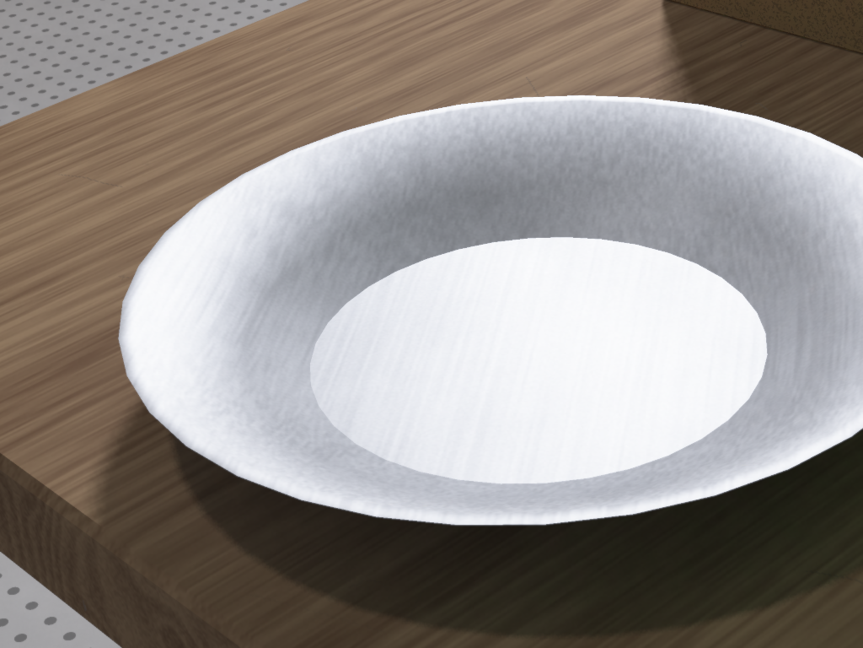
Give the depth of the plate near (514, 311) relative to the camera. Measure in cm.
42.6 centimeters
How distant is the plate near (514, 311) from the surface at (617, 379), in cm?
3.5 centimeters
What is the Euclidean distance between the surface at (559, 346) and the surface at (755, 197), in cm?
6.2 centimeters
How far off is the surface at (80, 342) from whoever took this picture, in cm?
43.9 centimeters
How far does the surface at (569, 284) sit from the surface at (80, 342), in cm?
10.8 centimeters
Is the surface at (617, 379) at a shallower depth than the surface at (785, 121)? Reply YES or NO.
YES
